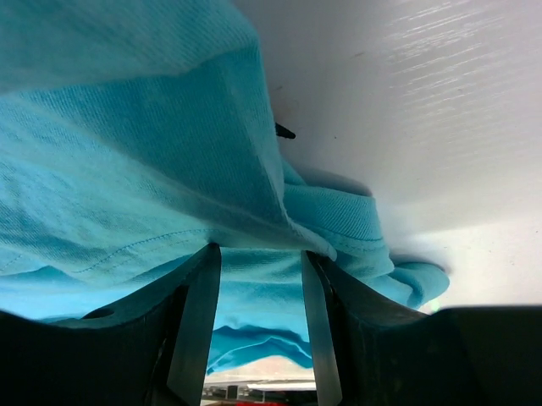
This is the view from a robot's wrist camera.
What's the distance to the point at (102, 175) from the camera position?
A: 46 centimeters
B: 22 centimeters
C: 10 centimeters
C
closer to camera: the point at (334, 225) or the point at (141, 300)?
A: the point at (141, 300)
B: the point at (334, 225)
A
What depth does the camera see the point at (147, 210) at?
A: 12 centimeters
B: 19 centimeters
A
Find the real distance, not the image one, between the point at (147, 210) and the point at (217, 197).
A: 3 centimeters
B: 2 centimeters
A
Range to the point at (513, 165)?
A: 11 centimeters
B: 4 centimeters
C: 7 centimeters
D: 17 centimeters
A
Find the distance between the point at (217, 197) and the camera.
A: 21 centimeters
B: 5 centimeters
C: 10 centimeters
C
